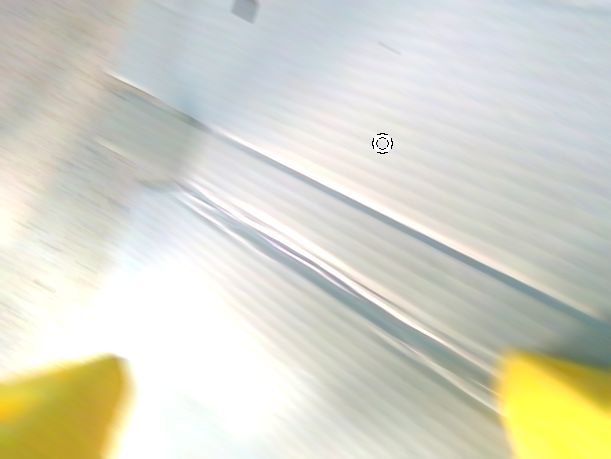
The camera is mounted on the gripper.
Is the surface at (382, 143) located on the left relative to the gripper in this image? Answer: no
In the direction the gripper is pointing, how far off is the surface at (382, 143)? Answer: approx. 49 mm
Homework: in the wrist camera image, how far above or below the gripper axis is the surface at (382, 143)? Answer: up: 45 mm
